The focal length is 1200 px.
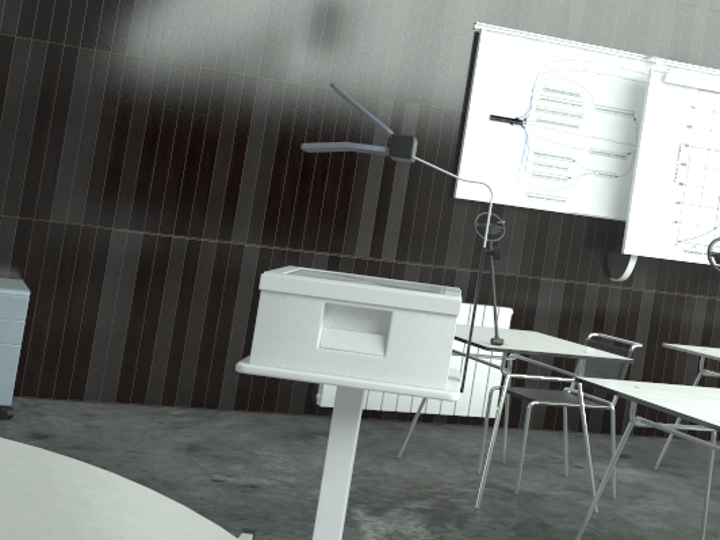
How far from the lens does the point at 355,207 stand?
6514mm

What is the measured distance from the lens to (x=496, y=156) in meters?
6.72

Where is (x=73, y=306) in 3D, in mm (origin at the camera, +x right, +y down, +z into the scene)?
(-1428, 178, 6082)

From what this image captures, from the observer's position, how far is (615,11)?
695cm

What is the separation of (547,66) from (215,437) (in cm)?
283

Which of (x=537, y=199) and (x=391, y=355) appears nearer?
(x=391, y=355)

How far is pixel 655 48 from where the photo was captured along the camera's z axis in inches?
278

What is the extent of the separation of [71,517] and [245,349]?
502 cm

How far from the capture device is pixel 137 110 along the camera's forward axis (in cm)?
609

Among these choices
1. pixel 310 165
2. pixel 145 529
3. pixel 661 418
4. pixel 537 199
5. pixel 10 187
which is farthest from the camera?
pixel 661 418

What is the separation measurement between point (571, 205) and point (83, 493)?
5.67 metres

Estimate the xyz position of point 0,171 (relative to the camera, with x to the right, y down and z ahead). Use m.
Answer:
(-1.75, -0.48, 5.90)

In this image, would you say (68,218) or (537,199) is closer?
(68,218)

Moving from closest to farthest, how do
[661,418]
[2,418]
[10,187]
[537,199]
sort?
[2,418] < [10,187] < [537,199] < [661,418]

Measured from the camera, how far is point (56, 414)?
18.9 ft

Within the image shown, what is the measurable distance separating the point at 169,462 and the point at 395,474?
100 cm

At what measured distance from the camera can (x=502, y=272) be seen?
22.4 ft

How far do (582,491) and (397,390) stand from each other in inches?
97.8

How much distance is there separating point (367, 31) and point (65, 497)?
5239 mm

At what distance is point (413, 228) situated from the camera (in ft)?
21.8

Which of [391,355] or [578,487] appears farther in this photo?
[578,487]

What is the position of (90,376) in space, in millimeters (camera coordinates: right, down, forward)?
(-1357, 533, 6154)

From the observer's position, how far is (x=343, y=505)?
355cm
